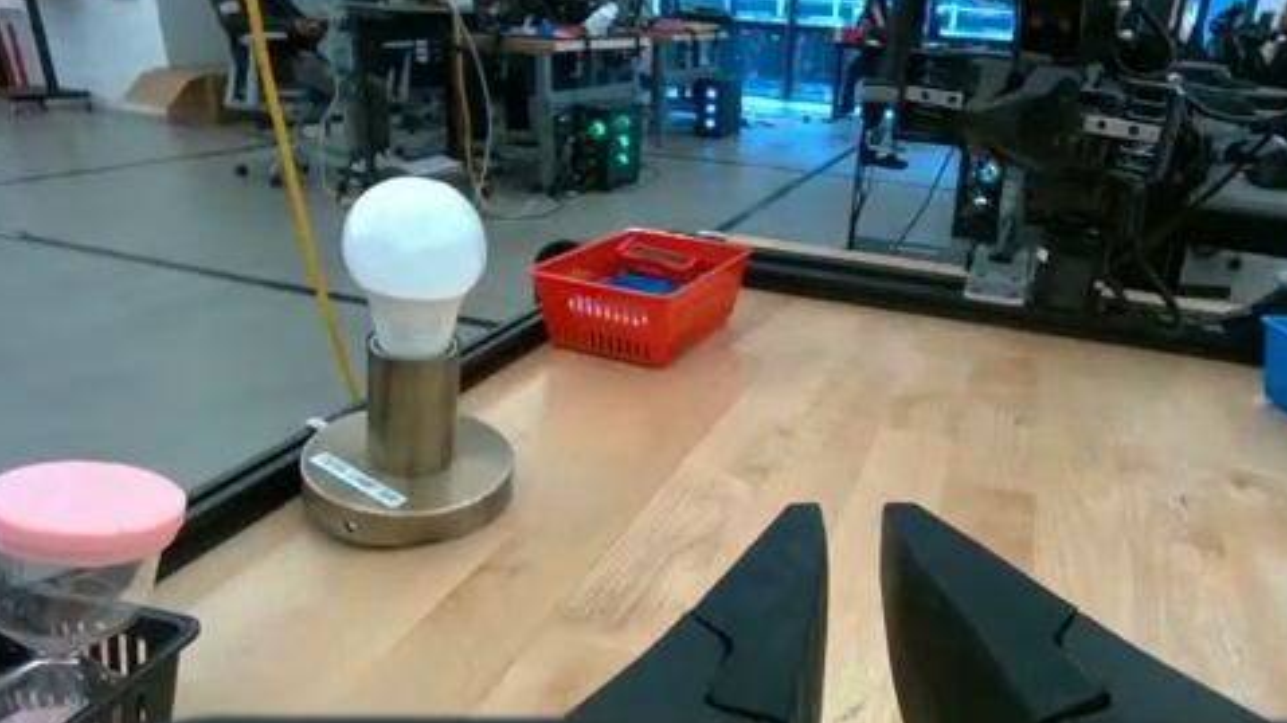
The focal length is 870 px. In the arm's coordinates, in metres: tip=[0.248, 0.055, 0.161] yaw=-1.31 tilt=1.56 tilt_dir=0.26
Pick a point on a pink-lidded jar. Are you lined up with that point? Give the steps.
Pink-lidded jar: pixel (79, 517)
Where the gripper would land if it went straight down: below the image
Gap right in the image ≈ -0.181 m
Gap up in the image ≈ 0.095 m
Image right, in the arm's axes = (cos(yaw), sin(yaw)) = (cos(-1.31), sin(-1.31)) = (0.258, -0.966)
Image up, in the arm's axes = (-sin(yaw), cos(yaw)) = (0.966, 0.258)
Move = gap right × image right + gap up × image up = -0.181 × (0.258, -0.966) + 0.095 × (0.966, 0.258) = (0.045, 0.199) m
Target = tip + move = (0.248, 0.055) + (0.045, 0.199) = (0.293, 0.254) m
Length of the move = √(0.045² + 0.199²) = 0.204 m
Lined up (within 0.02 m)? 0.204 ≥ 0.02, so no
